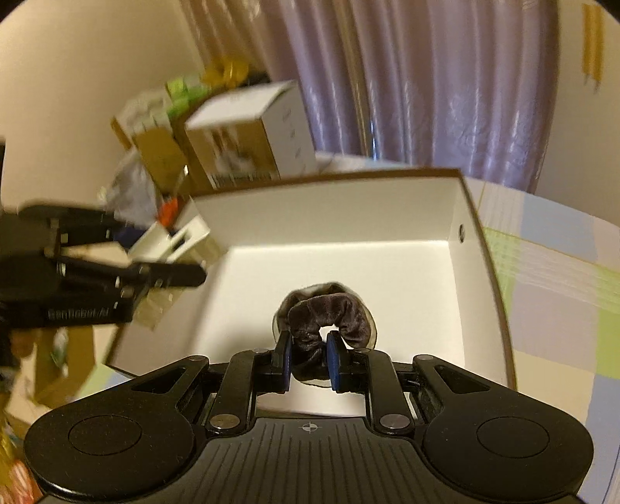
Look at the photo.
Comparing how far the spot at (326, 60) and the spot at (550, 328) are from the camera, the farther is the spot at (326, 60).
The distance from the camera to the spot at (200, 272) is 0.19m.
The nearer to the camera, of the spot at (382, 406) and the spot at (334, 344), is the spot at (382, 406).
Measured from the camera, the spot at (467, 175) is 1.25m away.
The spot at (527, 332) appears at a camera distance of 0.26m.
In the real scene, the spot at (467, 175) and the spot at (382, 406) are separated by 1.51m, point to point.
